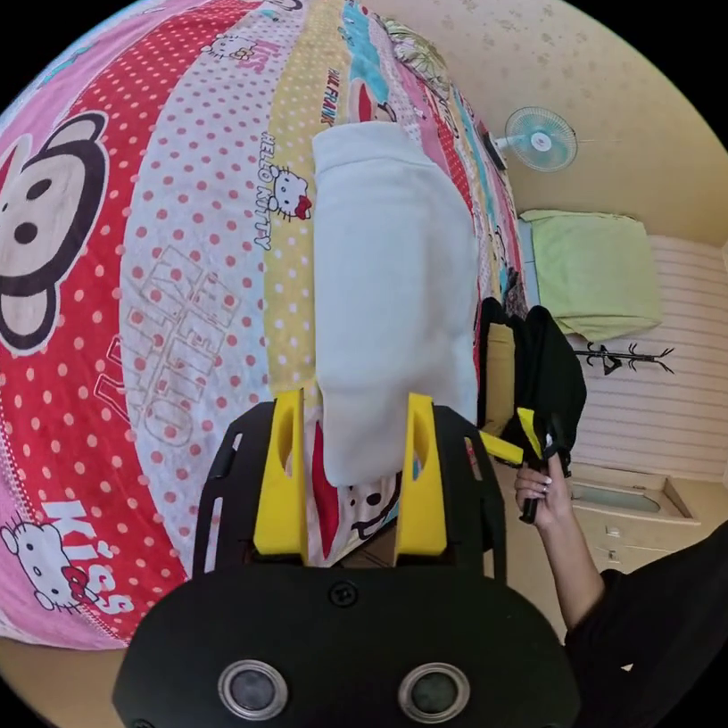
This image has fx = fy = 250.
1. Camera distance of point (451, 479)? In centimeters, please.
7.6 centimeters
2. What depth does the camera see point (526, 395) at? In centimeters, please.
46.9 centimeters
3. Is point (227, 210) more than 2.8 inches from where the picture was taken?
Yes
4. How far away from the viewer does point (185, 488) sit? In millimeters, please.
121 millimeters
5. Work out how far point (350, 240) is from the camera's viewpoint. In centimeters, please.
19.5 centimeters
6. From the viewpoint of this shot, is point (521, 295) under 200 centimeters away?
Yes
